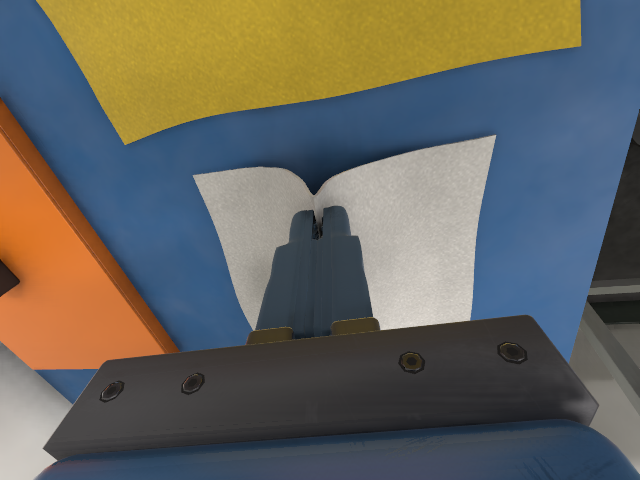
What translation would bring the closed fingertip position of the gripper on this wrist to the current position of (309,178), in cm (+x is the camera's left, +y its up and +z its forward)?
(0.8, 3.5, 4.4)

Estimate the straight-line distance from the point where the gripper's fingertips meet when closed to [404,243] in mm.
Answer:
71

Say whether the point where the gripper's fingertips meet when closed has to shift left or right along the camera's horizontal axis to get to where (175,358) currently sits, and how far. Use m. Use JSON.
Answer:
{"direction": "left", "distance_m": 0.034}

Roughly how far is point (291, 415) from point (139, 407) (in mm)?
31

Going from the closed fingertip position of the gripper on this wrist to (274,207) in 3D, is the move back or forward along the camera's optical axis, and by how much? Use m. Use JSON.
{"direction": "forward", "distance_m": 0.041}

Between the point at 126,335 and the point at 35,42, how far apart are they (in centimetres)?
23.7

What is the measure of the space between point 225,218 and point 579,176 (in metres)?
0.216

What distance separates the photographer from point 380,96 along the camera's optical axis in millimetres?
165

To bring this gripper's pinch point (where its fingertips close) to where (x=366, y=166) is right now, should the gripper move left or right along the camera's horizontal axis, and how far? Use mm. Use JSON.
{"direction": "right", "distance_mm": 23}

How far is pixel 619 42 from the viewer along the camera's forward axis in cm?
13.9

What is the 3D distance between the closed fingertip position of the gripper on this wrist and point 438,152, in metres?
0.081

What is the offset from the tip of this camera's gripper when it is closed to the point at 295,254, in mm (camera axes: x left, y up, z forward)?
(11, -9, -40)

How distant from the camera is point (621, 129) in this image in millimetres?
157

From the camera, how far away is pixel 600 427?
33.28 inches

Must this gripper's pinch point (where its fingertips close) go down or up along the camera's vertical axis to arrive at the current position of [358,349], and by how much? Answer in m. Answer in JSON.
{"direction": "down", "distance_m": 0.025}

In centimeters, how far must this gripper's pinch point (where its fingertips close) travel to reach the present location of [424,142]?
7.9

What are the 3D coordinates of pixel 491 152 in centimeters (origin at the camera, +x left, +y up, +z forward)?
(-9.3, 4.8, 17.0)

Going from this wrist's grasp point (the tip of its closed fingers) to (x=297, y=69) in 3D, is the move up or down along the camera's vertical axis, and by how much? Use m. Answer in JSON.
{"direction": "up", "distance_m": 0.086}

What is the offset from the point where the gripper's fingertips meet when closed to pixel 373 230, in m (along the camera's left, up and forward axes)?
(-0.029, 0.002, 0.028)

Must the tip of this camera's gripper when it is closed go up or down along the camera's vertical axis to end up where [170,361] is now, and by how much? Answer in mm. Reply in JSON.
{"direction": "down", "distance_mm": 30}
